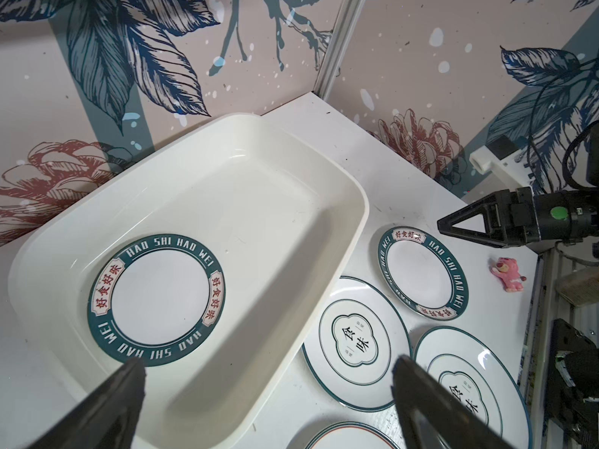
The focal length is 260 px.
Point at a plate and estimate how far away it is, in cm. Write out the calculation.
Location: (356, 342)
Edges: (334, 398), (387, 299)
Apparent size = sqrt((387 - 334)^2 + (398 - 299)^2) = 112 px
Physical size ≈ 17.3 cm
Depth = focal length * physical size / apparent size = 260 * 17.3 / 112 = 40.2 cm
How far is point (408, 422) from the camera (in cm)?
8.5
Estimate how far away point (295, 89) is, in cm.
73.9
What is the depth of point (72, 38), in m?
0.311
